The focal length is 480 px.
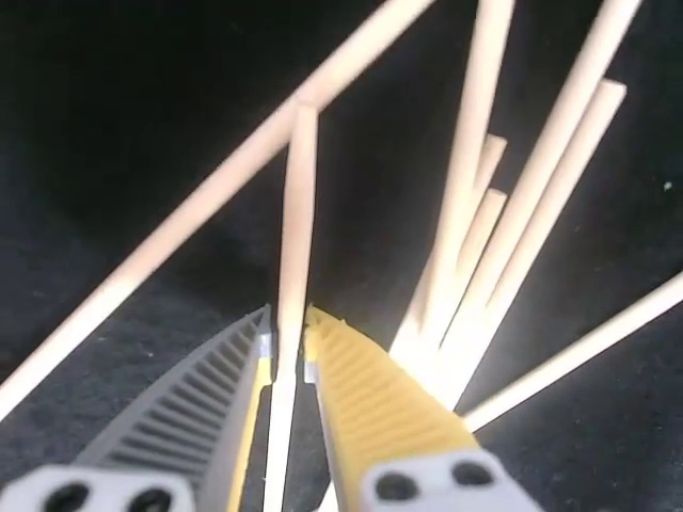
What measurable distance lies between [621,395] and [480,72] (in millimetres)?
121

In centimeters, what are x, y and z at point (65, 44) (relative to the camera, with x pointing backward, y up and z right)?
(-9.3, 3.9, -5.0)

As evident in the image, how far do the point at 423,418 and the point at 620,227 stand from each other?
7.7cm

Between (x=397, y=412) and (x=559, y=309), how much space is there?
0.234ft

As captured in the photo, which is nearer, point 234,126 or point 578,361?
point 234,126

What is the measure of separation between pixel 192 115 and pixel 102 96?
18mm

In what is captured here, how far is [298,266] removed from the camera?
0.117 m

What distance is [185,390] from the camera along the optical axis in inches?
3.71

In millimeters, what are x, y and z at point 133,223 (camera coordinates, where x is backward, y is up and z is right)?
(-113, 6, -45)

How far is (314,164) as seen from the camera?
10.8 centimetres

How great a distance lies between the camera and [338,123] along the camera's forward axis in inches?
4.14

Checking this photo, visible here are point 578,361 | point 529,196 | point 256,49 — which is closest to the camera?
point 256,49

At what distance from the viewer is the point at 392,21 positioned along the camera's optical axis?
9.6 cm

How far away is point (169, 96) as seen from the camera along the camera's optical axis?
0.100 meters

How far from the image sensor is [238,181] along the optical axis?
110mm

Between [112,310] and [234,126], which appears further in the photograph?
[112,310]

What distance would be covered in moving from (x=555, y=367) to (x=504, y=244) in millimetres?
50

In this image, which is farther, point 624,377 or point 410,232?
point 624,377

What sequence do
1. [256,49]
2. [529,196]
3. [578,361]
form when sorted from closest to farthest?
[256,49] → [529,196] → [578,361]

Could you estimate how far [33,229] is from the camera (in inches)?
4.39

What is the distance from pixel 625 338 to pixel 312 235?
0.331 ft

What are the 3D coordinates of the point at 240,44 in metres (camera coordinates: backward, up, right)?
(-0.096, 0.040, -0.017)

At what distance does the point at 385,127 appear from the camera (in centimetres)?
10.7
